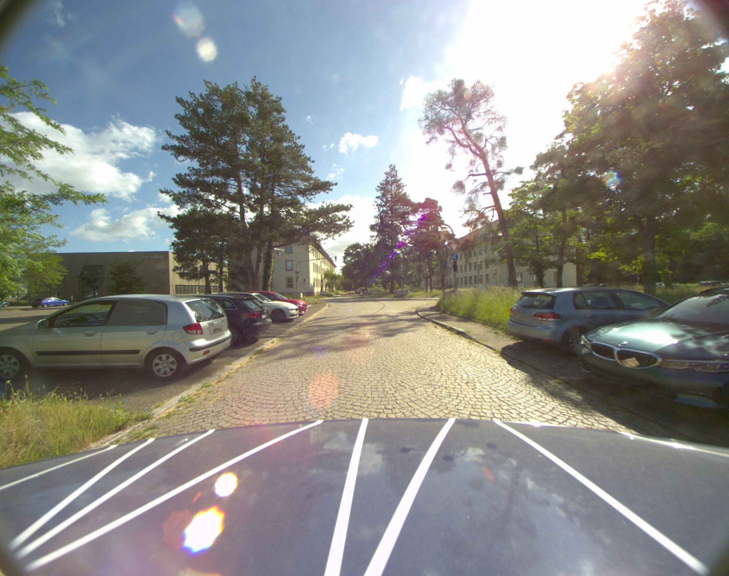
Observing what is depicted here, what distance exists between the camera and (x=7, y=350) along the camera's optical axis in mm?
4185

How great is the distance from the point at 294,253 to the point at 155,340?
5056cm

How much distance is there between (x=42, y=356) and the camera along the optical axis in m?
4.21

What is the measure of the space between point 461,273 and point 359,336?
7204 cm

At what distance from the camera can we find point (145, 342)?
14.2 ft

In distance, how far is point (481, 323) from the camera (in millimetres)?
9880

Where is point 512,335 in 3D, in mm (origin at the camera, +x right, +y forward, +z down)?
(3650, 6360, 1099)

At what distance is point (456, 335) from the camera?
8.65m

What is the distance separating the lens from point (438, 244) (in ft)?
127

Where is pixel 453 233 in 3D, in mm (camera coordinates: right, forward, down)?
(13888, 40480, -9010)

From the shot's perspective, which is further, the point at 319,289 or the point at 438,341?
the point at 319,289

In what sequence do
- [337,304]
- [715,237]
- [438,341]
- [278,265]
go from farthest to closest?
[715,237] > [278,265] > [337,304] > [438,341]

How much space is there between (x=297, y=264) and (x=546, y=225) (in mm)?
42114

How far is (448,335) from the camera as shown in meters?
8.97

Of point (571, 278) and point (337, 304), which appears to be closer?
point (337, 304)

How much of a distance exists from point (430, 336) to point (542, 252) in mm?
26006

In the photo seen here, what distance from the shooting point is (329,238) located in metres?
24.2

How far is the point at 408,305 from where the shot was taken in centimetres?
2344

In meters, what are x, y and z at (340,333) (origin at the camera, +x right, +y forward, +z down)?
(-0.95, 9.59, 1.60)

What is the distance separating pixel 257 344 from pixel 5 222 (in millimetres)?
6218

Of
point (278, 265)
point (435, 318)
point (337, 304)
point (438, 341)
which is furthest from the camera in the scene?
point (278, 265)

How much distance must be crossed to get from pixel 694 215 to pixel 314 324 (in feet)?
43.0

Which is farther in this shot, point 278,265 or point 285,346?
point 278,265
